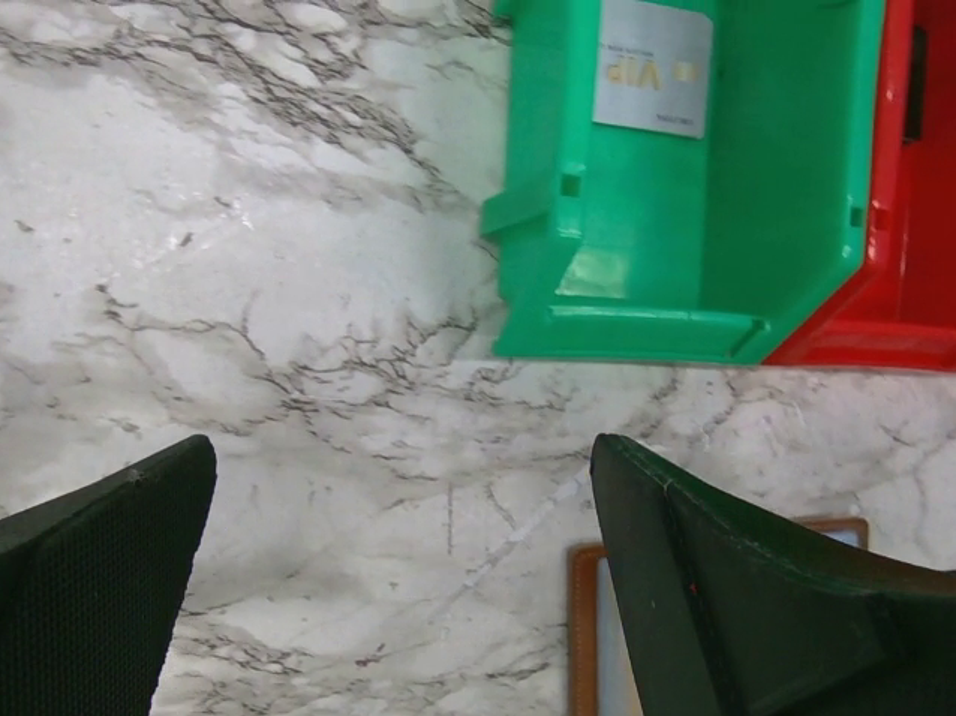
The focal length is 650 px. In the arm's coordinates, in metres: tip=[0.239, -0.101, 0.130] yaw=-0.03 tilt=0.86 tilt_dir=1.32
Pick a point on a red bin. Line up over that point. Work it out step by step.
Red bin: pixel (950, 300)
Where the gripper would land: (340, 400)
Offset right in the image ≈ 0.290 m
Offset up in the image ≈ 0.044 m
Image right, in the arm's axes = (cos(yaw), sin(yaw)) = (cos(-0.03), sin(-0.03)) = (1.000, -0.030)
Image up, in the arm's axes = (-sin(yaw), cos(yaw)) = (0.030, 1.000)
Move = offset right × image right + offset up × image up = 0.290 × (1.000, -0.030) + 0.044 × (0.030, 1.000) = (0.291, 0.035) m
New position = tip + move = (0.239, -0.101) + (0.291, 0.035) = (0.530, -0.066) m
Length of the move = √(0.291² + 0.035²) = 0.293 m
Already lined up (within 0.02 m)? 0.293 ≥ 0.02, so no
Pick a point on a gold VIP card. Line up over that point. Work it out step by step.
Gold VIP card: pixel (655, 36)
Where the gripper would land: (340, 400)
Offset right in the image ≈ 0.136 m
Offset up in the image ≈ 0.157 m
Image right, in the arm's axes = (cos(yaw), sin(yaw)) = (cos(-0.03), sin(-0.03)) = (1.000, -0.030)
Image up, in the arm's axes = (-sin(yaw), cos(yaw)) = (0.030, 1.000)
Move = offset right × image right + offset up × image up = 0.136 × (1.000, -0.030) + 0.157 × (0.030, 1.000) = (0.141, 0.153) m
New position = tip + move = (0.239, -0.101) + (0.141, 0.153) = (0.380, 0.052) m
Length of the move = √(0.141² + 0.153²) = 0.208 m
Already lined up (within 0.02 m)? 0.208 ≥ 0.02, so no
